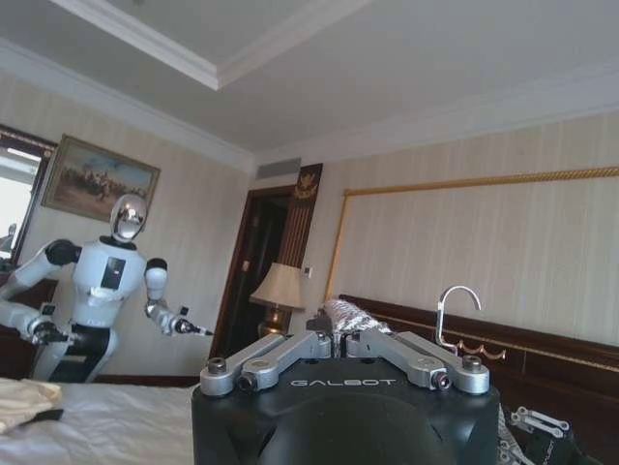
Query: Determine whether the spot at pixel (198,141) is positioned at a distance of less than 7 m from the camera. Reply YES or NO.
Result: YES
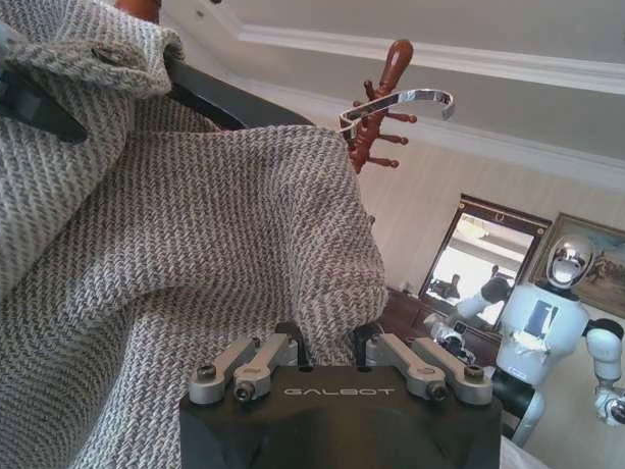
Query: Determine whether the spot at pixel (562,267) is positioned at a distance of less than 2.2 m from the camera. Reply YES or NO.
Result: YES
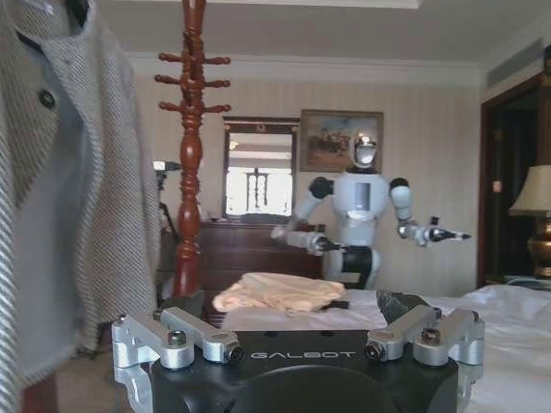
Query: Determine whether the spot at pixel (520,301) is positioned at a distance of less than 2 m from the camera. Reply YES or NO.
Result: YES
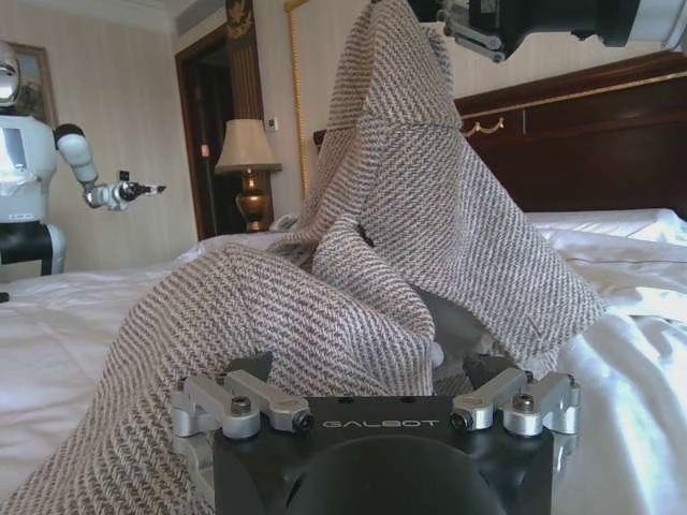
Query: Determine whether the spot at pixel (612,197) is positioned at a distance of less than 0.9 m from the camera. Reply YES or NO.
Result: NO
